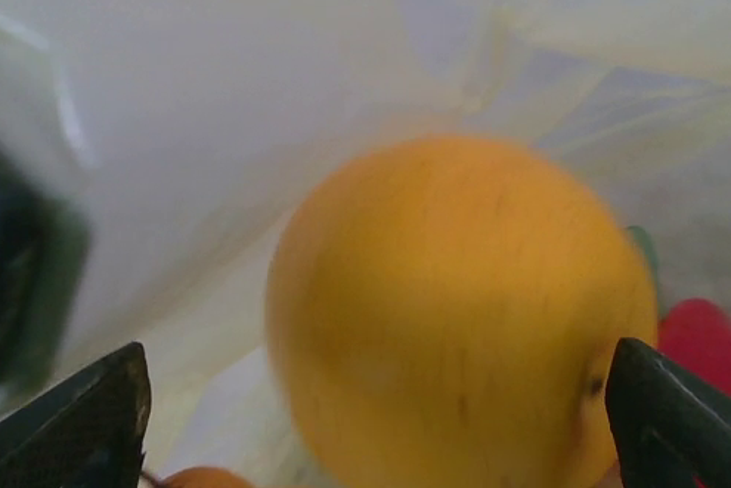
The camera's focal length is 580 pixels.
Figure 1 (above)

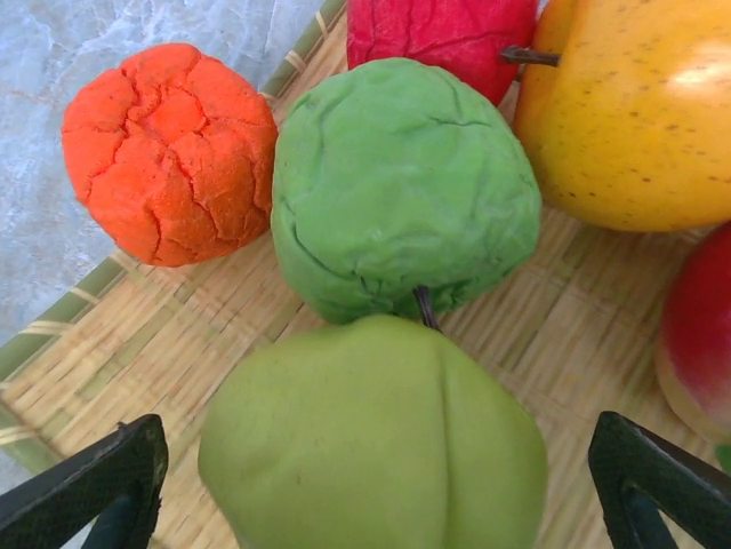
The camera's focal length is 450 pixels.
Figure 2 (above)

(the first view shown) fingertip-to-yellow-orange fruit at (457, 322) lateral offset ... right 1.4 cm
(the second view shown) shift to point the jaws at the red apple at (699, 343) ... right 7.1 cm / up 1.6 cm
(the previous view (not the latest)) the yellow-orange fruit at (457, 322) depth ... 10.6 cm
